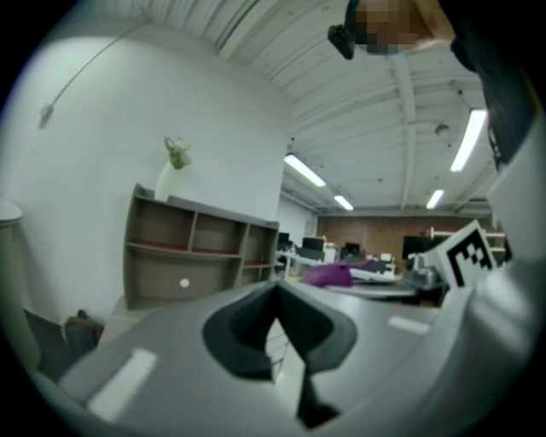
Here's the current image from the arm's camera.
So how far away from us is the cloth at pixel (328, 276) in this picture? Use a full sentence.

Judging by eye, the cloth at pixel (328, 276) is 13.9 cm from the camera.

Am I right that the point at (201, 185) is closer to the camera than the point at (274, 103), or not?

yes

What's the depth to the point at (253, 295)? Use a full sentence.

The point at (253, 295) appears at a camera distance of 7.6 cm.

